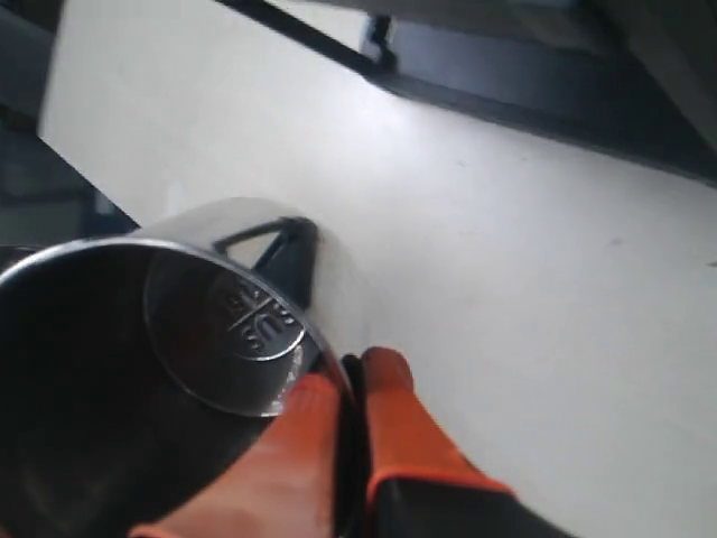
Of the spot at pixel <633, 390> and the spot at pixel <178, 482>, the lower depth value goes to the spot at pixel <178, 482>.
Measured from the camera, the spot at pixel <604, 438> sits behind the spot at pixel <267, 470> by 7.0in.
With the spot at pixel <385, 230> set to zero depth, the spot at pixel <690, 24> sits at -10.1in.
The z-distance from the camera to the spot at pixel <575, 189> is 10.7in.
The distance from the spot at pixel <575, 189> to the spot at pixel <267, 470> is 9.3in.
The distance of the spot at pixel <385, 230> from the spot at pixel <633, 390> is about 6.5in.
